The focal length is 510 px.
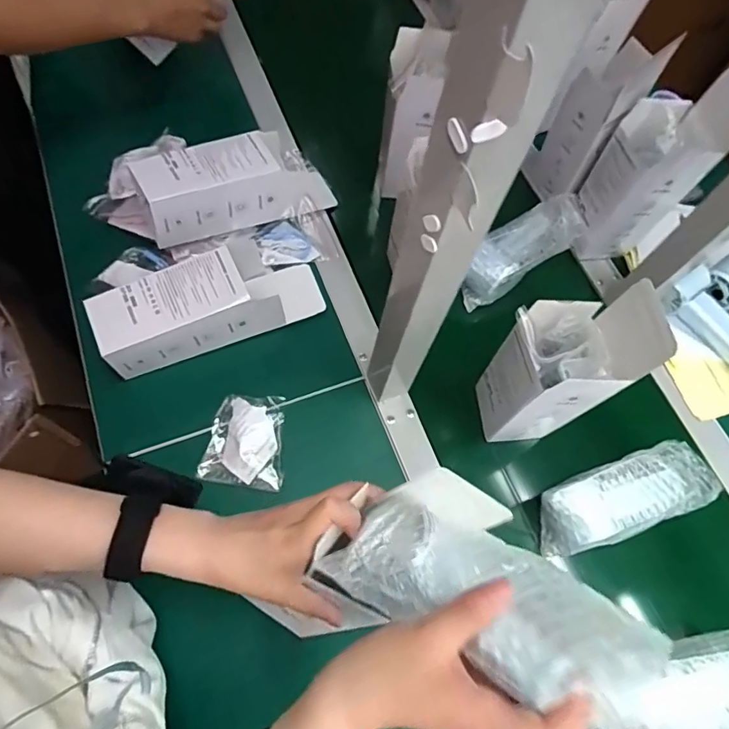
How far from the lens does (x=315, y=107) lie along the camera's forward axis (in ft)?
5.455

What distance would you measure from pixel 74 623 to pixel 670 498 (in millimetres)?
562

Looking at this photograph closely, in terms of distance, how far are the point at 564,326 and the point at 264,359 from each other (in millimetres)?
342

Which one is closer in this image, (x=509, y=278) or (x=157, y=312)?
(x=157, y=312)

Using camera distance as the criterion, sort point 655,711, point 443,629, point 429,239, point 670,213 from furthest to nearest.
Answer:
point 670,213
point 655,711
point 429,239
point 443,629

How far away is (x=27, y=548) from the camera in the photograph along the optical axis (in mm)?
337

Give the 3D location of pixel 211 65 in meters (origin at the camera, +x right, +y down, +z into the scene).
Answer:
(-0.213, -0.414, 0.704)

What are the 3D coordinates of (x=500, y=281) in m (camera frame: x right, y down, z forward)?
(0.167, -0.103, 0.631)

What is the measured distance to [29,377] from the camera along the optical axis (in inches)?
37.22

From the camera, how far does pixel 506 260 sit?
0.628 m

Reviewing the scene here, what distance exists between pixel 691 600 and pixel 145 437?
70.2 centimetres

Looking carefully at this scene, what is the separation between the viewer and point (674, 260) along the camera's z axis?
54.9 cm

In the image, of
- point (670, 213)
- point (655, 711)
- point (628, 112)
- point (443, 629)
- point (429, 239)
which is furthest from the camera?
point (670, 213)

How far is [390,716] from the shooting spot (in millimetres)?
263

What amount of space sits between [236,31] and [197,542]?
686mm

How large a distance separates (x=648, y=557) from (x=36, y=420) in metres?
0.993

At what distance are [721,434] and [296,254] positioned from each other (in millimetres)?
572

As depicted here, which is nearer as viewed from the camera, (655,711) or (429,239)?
(429,239)

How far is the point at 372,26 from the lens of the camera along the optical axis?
1.430 metres

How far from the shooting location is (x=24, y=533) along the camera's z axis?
1.107ft

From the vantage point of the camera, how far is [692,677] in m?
0.464

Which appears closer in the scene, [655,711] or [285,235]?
[655,711]

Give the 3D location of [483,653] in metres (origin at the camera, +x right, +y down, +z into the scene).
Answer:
(0.061, 0.148, 0.263)
